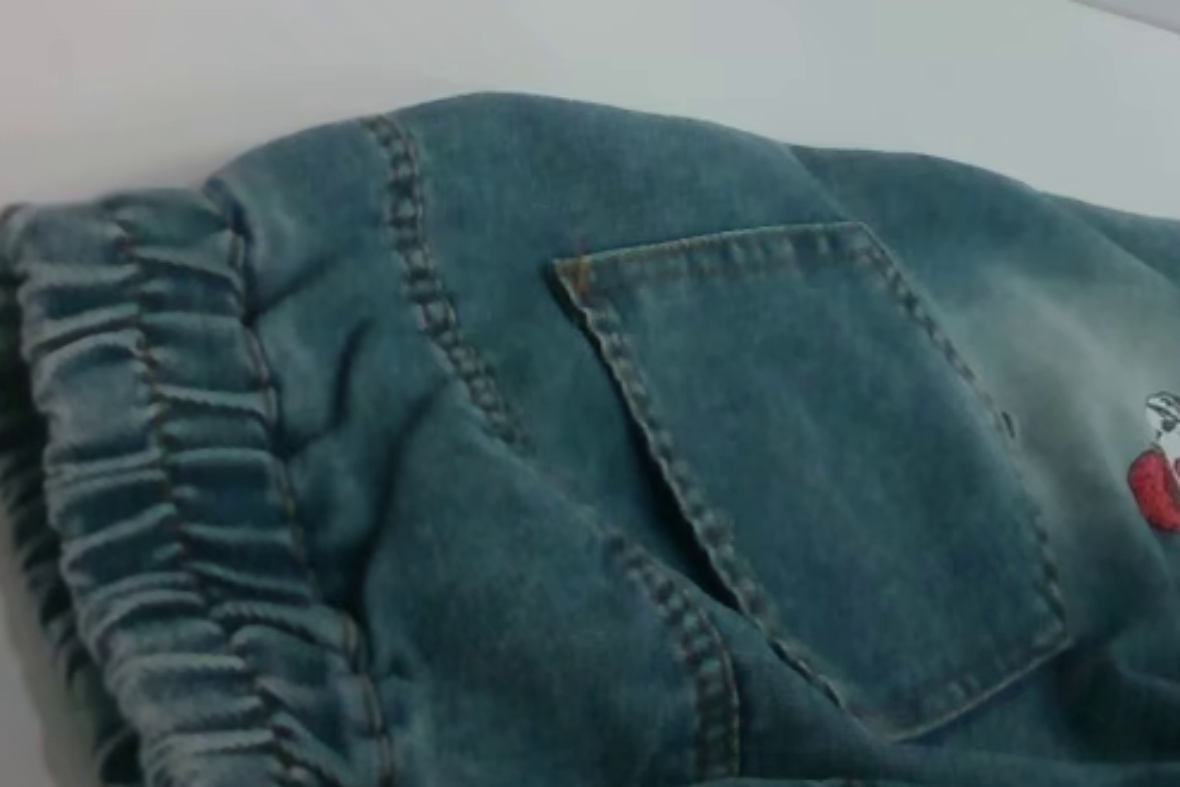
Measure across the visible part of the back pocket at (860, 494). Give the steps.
Actual size ≈ 11.7 cm
Opposite edges: (720, 236), (973, 702)
Size in the image = √((973 − 720)² + (702 − 236)²) = 530 px
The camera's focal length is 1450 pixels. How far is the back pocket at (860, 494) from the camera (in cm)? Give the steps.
Distance from the camera = focal length × actual size / size in the image = 1450 × 11.7 / 530 = 32.0 cm
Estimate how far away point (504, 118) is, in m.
0.31
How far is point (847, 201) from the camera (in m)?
0.38
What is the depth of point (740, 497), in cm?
30.3
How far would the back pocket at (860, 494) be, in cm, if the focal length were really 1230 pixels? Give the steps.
Distance from the camera = focal length × actual size / size in the image = 1230 × 11.7 / 530 = 27.2 cm
